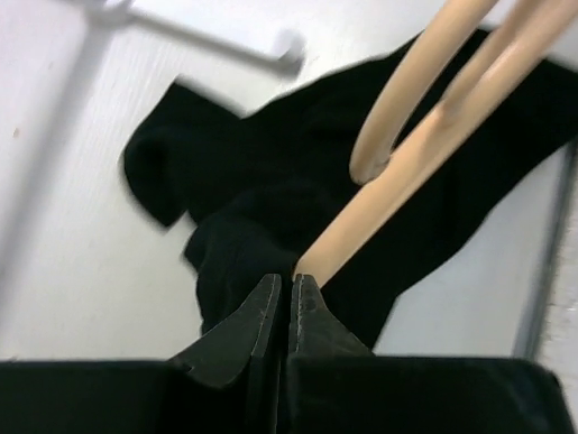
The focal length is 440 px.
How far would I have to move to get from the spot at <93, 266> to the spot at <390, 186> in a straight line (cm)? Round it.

~32 cm

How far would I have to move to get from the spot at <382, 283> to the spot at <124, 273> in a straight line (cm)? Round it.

~23 cm

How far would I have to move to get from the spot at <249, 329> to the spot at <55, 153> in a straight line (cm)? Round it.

~38 cm

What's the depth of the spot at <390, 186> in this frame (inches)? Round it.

~6 in

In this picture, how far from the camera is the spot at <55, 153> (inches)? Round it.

~16 in

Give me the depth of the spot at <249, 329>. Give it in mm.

~96 mm

